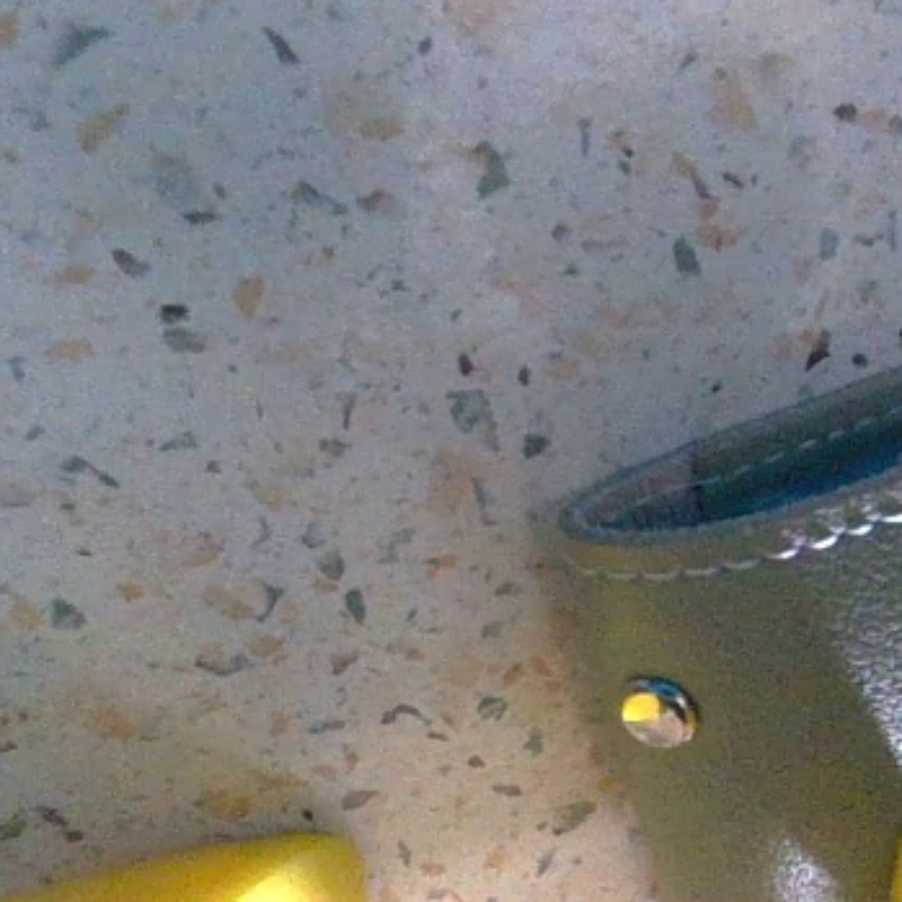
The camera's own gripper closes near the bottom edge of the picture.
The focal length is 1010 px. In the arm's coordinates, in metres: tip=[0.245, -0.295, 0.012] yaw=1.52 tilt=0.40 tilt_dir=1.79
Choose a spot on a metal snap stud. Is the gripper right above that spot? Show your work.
Metal snap stud: at (657, 709)
Spot straight below the gripper: (590, 834)
Gap right in the image ≈ 0.001 m
Gap up in the image ≈ 0.021 m
Image right, in the arm's axes = (cos(yaw), sin(yaw)) = (cos(1.52), sin(1.52)) = (0.051, 0.999)
Image up, in the arm's axes = (-sin(yaw), cos(yaw)) = (-0.999, 0.051)
Move = gap right × image right + gap up × image up = 0.001 × (0.051, 0.999) + 0.021 × (-0.999, 0.051) = (-0.021, 0.002) m
Goal = tip + move = (0.245, -0.295) + (-0.021, 0.002) = (0.224, -0.293) m
Length of the move = √((-0.021)² + 0.002²) = 0.021 m
Lined up (within 0.02 m)? 0.021 ≥ 0.02, so no
